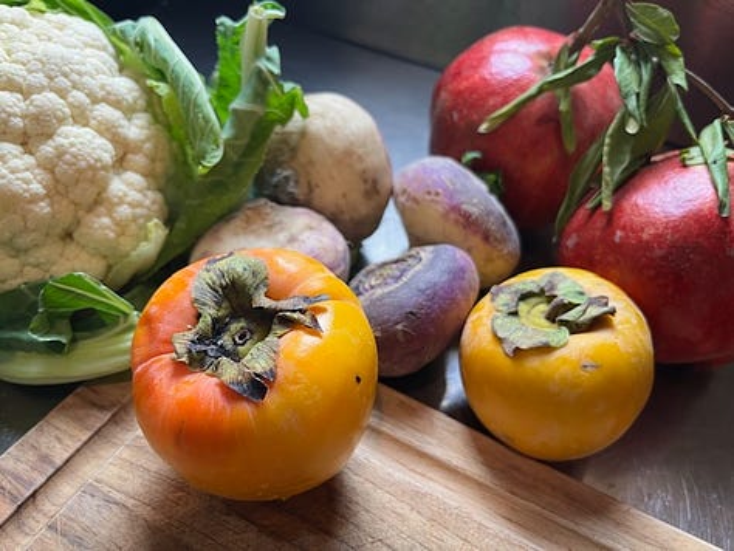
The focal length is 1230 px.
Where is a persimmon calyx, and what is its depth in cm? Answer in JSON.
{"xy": [240, 324], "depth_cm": 39.3}
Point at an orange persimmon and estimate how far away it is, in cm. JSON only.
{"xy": [253, 373], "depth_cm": 37.2}
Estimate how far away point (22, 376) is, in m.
0.448
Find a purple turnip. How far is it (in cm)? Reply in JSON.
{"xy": [457, 215], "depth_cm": 47.3}
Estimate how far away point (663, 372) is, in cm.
47.6
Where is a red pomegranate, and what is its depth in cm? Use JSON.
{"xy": [527, 127], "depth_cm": 48.8}
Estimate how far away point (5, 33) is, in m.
0.450
